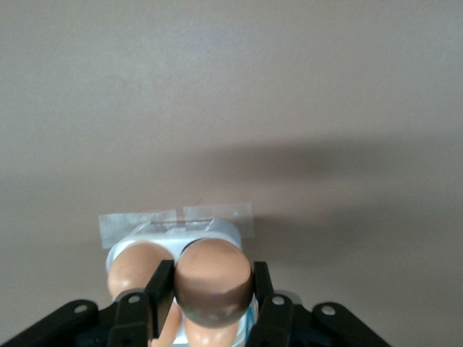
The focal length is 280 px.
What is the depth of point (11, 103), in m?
0.22
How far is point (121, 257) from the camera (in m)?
0.19
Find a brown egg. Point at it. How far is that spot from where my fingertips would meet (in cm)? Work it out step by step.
Where the fingertips would meet: pixel (214, 276), depth: about 16.4 cm
Brown egg: pixel (213, 278), depth: about 14.1 cm
Forward = object depth - fingertip depth = 14.1 - 16.4 = -2.3 cm
Right of the fingertips: about 0.1 cm
Down from the fingertips: about -0.7 cm
Straight-line distance = sqrt(forward^2 + right^2 + down^2) = sqrt((-2.3)^2 + 0.1^2 + (-0.7)^2) = 2.4 cm
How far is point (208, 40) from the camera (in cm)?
20.7
